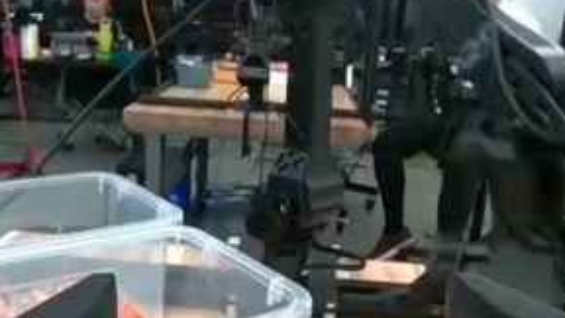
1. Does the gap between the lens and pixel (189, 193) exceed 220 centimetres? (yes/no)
Yes.
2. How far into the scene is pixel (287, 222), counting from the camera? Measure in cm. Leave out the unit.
68.3
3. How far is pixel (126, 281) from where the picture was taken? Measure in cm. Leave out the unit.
53.8
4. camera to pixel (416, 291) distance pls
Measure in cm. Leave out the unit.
71.5
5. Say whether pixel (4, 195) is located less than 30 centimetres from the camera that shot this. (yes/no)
No.
